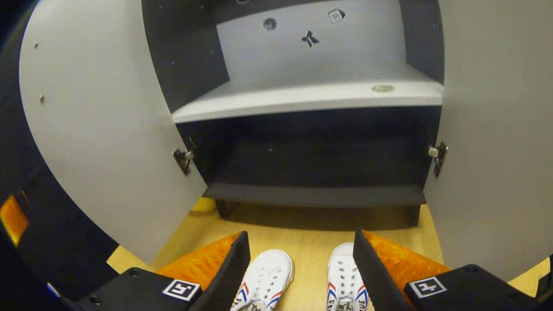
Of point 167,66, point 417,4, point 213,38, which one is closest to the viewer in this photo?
point 417,4

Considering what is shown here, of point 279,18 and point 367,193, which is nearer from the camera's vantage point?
point 367,193

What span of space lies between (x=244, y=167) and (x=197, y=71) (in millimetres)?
281

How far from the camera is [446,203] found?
0.214 metres

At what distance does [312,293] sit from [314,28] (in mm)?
627

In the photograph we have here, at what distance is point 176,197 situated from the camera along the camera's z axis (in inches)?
14.76

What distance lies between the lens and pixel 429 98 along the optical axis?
0.708 feet

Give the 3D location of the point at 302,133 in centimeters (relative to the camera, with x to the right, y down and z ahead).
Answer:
(6.8, -6.6, 56.2)

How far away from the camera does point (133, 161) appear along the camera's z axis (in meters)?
0.291

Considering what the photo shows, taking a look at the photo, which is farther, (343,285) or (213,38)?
(213,38)

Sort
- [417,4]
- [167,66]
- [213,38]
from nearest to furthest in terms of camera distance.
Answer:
[417,4], [167,66], [213,38]

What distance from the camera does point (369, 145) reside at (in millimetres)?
453

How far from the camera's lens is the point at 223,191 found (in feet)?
1.388

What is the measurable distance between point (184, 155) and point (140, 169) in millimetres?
107

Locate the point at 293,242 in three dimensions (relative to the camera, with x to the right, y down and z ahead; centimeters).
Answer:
(3.0, 20.0, 39.6)

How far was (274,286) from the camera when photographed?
0.282 metres

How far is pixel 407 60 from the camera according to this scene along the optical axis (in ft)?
1.236

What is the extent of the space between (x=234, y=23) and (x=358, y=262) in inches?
24.03

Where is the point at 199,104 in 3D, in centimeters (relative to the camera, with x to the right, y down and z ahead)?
(-15.6, -11.2, 39.1)

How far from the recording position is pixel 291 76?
0.518 metres

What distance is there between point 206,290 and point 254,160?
1.417ft

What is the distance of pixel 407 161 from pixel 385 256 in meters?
0.343
